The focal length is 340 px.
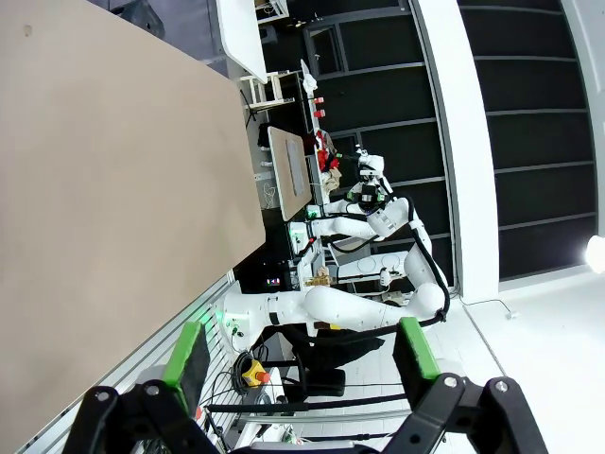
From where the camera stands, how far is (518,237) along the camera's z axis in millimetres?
4561

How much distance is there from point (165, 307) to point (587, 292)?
218.52 inches

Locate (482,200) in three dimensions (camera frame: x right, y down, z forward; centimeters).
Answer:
(260.5, -46.3, 444.6)

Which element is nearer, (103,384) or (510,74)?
(103,384)

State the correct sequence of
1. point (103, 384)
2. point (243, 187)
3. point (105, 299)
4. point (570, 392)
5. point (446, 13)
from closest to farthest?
point (105, 299) → point (103, 384) → point (243, 187) → point (570, 392) → point (446, 13)

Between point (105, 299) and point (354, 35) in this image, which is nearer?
point (105, 299)

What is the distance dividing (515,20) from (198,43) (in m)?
4.59

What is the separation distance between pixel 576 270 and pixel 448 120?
10.969 ft

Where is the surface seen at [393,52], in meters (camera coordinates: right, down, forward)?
(1.343, -2.623, 4.384)

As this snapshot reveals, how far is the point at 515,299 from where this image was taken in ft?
14.38

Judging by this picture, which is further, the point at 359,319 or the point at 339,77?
the point at 339,77

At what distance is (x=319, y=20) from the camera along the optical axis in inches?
173.85

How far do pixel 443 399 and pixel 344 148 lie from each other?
5.01m

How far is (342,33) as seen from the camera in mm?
4448

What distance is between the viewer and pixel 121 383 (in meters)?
0.59

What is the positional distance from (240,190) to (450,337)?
13.282 feet

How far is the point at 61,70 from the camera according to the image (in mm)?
368

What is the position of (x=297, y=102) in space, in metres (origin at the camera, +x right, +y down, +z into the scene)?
(-0.054, -1.798, 4.497)

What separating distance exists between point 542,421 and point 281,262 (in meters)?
2.70

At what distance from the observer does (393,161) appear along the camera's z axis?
481.7cm

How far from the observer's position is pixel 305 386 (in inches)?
107.53

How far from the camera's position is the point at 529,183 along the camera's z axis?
434.0 centimetres

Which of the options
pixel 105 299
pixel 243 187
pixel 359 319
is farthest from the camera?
pixel 243 187
